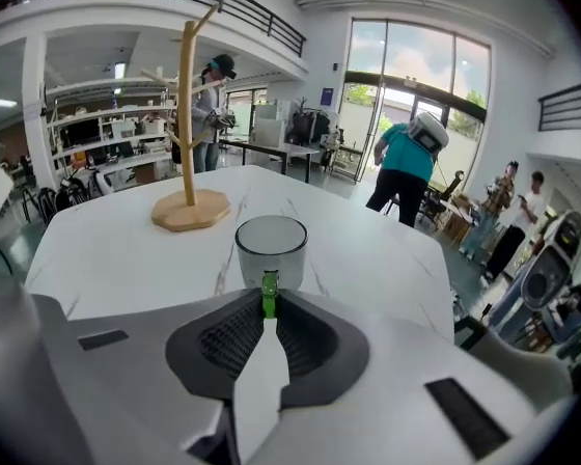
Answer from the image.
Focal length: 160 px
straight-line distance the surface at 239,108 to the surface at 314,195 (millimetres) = 5214
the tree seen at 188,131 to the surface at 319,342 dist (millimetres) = 308
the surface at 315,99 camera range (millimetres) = 3188
